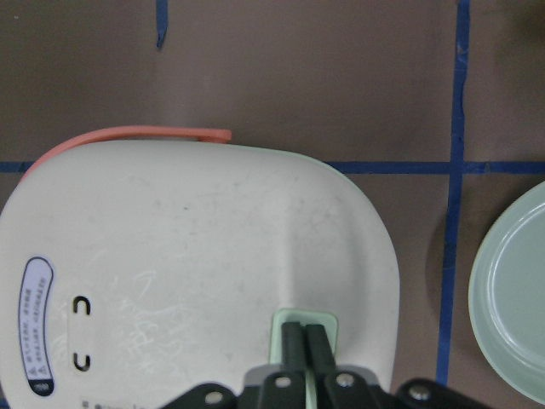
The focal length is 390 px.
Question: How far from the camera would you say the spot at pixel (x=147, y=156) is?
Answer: approximately 0.165 m

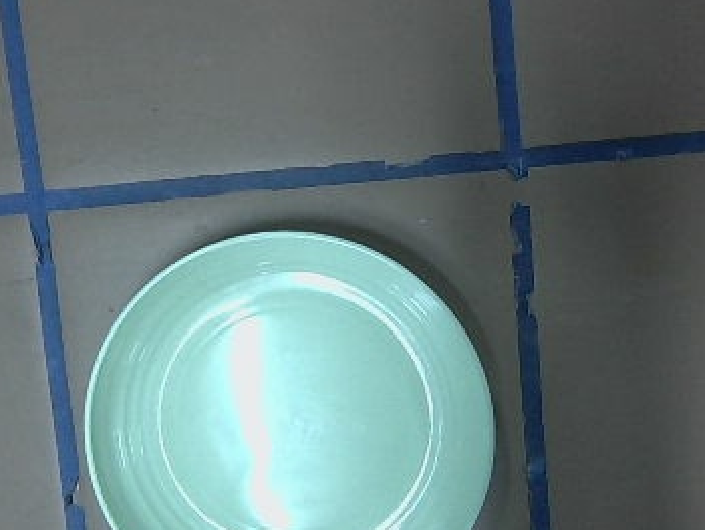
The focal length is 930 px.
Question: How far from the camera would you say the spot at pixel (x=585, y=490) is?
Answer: approximately 0.476 m

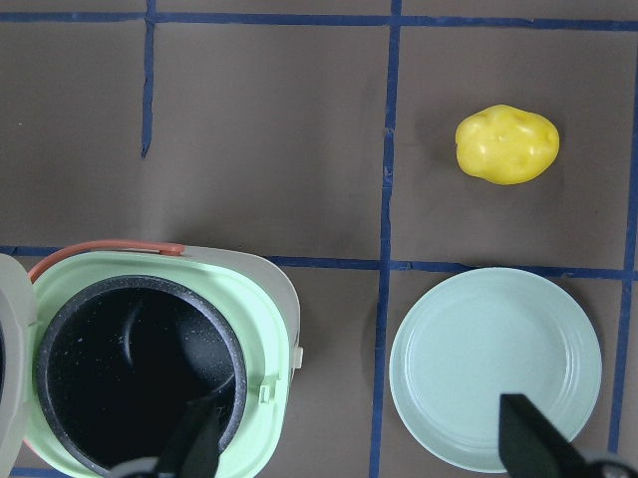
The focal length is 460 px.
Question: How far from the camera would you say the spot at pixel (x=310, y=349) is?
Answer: approximately 0.472 m

